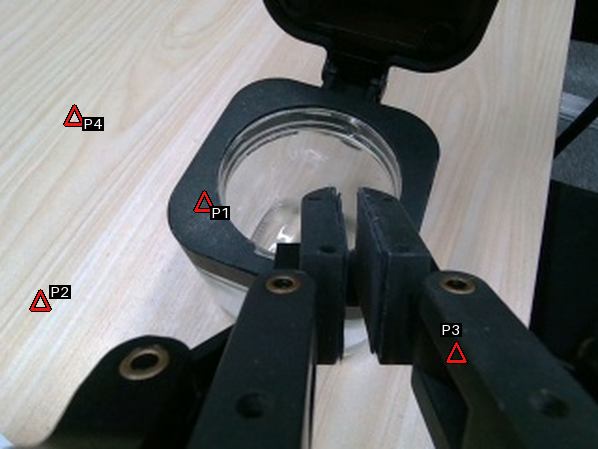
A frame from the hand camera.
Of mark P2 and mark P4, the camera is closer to mark P2.
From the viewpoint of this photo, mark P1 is 4.9 inches away.
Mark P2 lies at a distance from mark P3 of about 7.9 inches.
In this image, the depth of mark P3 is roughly 2.3 inches.
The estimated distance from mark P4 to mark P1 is 7.1 inches.
